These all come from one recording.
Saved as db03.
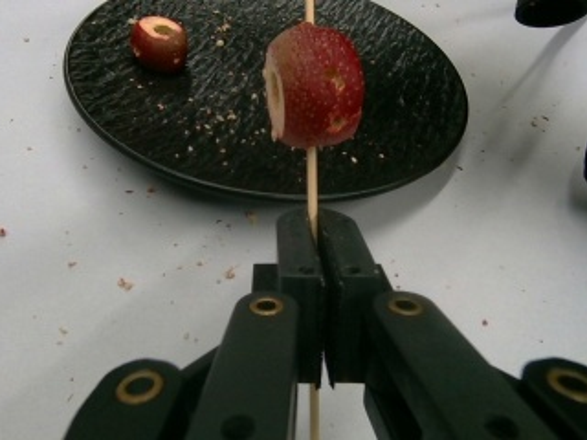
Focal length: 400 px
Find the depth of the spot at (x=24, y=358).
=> Roughly 0.121 m.
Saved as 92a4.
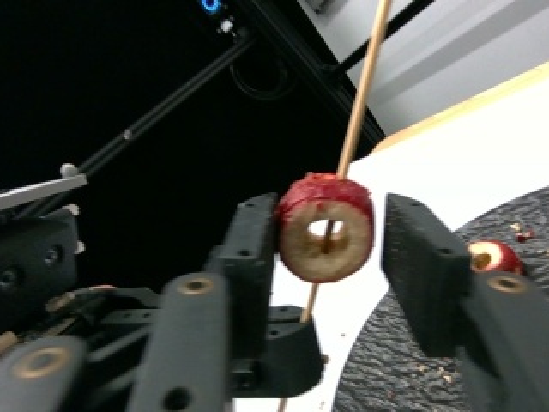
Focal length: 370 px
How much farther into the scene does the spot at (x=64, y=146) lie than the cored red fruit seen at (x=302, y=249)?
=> Roughly 1.118 m.
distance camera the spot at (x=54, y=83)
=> Roughly 1.217 m.
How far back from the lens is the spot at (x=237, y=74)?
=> Roughly 1.482 m.
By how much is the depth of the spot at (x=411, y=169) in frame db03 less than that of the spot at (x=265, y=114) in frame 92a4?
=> 1.339 m.
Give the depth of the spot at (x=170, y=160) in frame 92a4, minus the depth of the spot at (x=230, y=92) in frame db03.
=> 1.140 m.
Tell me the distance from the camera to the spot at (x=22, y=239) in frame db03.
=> Roughly 0.147 m.
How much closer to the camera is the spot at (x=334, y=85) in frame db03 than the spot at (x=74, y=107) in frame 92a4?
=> 1.157 m.
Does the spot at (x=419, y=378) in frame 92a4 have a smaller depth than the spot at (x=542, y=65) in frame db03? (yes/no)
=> Yes.
